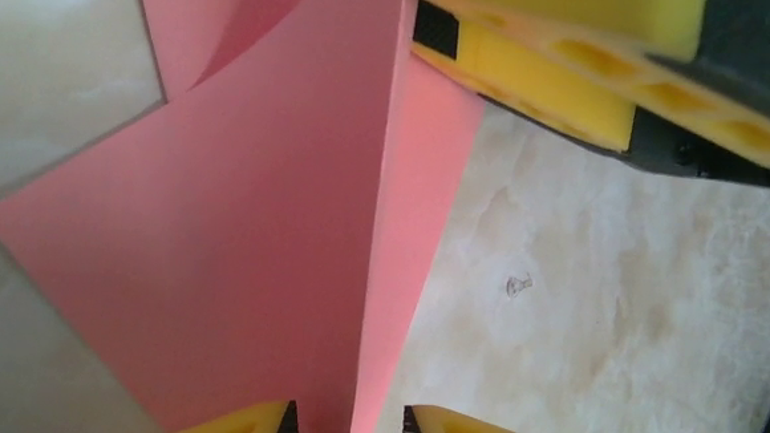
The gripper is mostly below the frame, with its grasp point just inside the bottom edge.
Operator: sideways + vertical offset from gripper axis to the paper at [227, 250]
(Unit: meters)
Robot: 0.023 to the left, then 0.028 up
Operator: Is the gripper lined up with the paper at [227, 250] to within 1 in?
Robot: no
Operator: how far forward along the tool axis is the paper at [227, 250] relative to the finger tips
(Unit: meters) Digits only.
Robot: 0.016
